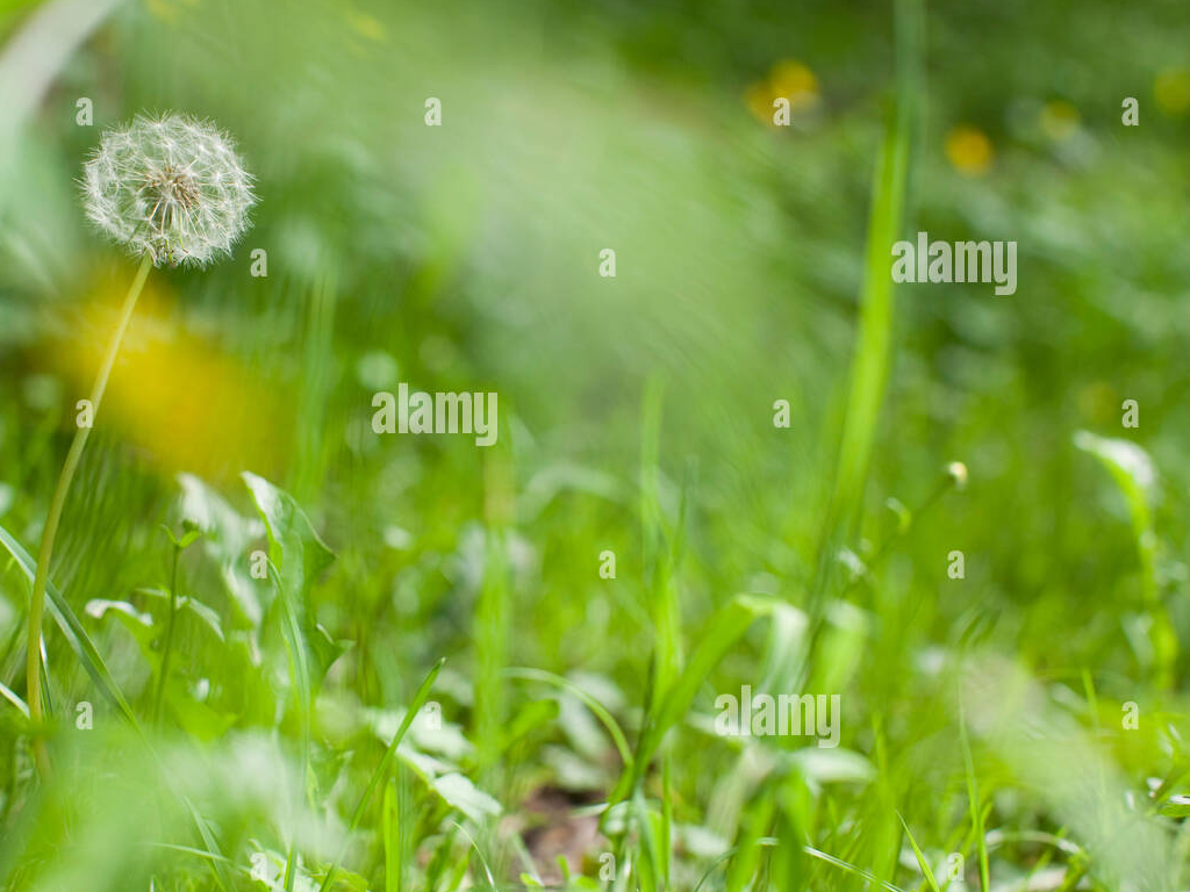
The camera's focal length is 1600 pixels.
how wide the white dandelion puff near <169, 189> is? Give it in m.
It's about 0.046 m across.
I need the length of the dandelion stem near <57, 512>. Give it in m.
I make the dandelion stem near <57, 512> about 0.133 m.
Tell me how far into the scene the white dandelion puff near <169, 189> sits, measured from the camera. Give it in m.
It's about 0.423 m away.
